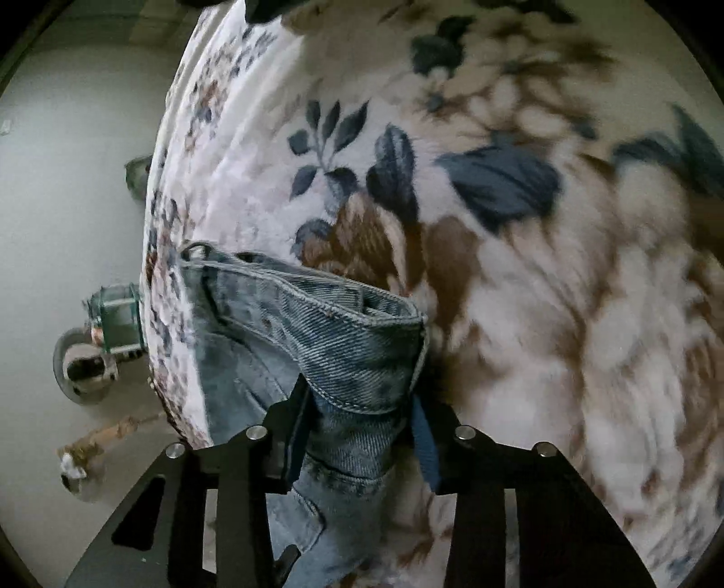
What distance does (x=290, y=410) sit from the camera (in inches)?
3.65

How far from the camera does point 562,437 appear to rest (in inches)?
3.93

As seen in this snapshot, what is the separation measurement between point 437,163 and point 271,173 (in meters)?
0.133

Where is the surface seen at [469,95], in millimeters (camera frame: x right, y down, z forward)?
(56, -110, 105)

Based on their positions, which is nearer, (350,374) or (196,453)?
(196,453)

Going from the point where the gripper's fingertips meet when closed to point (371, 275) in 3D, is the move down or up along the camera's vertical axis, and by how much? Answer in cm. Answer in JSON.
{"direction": "up", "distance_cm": 5.5}

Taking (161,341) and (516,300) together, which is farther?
(161,341)

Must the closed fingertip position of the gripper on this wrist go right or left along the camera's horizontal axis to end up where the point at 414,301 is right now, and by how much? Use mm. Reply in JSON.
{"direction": "right", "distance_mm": 26}

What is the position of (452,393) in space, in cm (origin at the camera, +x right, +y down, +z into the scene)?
(4.7, 4.4, 13.4)

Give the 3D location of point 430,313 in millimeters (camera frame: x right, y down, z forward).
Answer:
(34, 2, 137)

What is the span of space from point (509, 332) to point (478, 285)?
0.026m

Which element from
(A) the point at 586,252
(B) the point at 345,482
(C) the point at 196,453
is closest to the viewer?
(C) the point at 196,453

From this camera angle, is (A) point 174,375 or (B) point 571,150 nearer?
(B) point 571,150

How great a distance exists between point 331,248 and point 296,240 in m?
0.033

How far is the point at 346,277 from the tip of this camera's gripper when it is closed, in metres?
0.065

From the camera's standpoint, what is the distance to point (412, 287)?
0.460ft

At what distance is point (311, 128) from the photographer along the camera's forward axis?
6.52 inches

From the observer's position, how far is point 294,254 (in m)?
0.188

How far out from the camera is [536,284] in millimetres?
105

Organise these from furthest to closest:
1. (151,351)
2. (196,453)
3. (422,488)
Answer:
(151,351) → (422,488) → (196,453)

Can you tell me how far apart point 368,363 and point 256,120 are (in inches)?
9.41

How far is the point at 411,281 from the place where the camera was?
14.0 centimetres

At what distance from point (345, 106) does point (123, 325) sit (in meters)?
1.607

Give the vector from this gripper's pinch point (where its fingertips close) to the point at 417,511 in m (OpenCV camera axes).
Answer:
(0.036, 0.095, 0.016)

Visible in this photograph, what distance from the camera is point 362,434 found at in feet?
0.350

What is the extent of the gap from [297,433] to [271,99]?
0.836ft

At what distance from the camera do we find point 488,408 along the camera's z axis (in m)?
0.124
